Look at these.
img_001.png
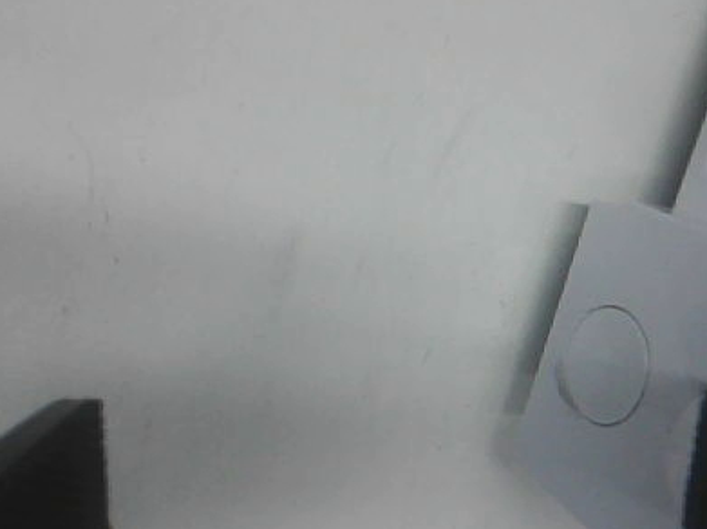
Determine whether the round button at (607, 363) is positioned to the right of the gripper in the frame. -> Yep.
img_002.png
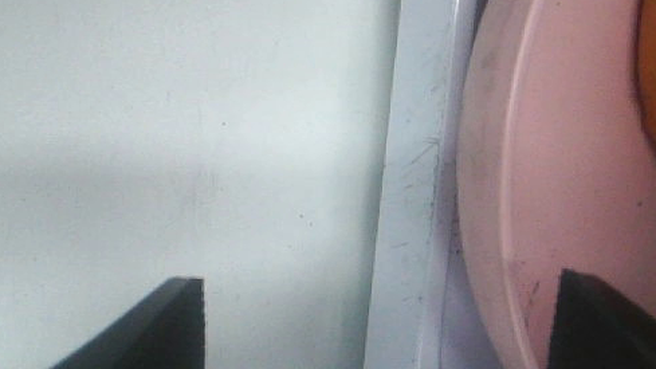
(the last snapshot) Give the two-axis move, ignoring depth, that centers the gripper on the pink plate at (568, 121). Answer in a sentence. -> In the wrist camera view, aligning the jaws with the pink plate at (568, 121) takes a move of 6.0 centimeters to the right and 0.6 centimeters up.
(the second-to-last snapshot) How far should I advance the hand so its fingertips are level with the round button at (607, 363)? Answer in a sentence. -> Only counting the approach direction, the round button at (607, 363) is forward of the fingertip plane by 14.2 centimeters.
